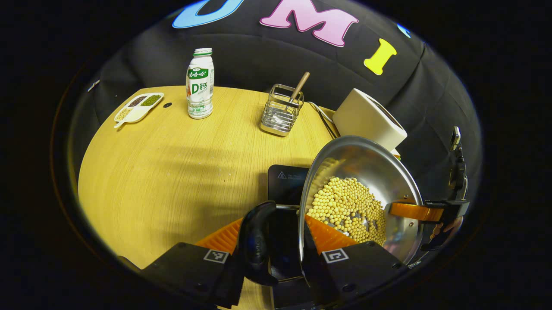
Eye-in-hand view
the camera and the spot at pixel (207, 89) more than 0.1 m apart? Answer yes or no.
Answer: Yes.
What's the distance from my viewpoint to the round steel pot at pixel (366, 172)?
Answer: 0.225 m.
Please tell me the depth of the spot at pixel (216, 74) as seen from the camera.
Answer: 0.420 m.
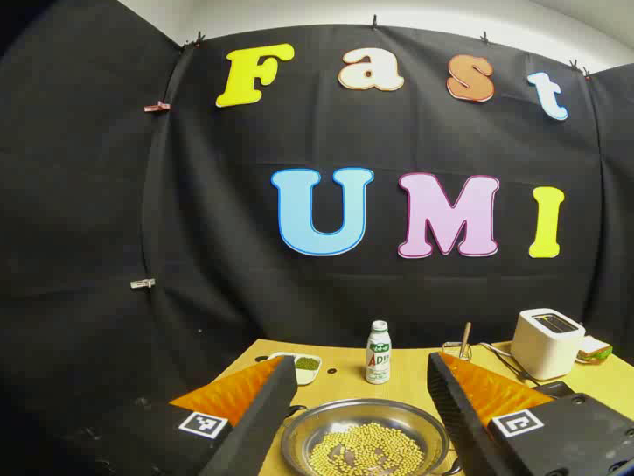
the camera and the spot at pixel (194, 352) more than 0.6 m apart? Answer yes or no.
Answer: Yes.
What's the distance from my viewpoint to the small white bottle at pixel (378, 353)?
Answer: 0.620 m.
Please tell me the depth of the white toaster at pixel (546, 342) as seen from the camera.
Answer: 0.457 m.
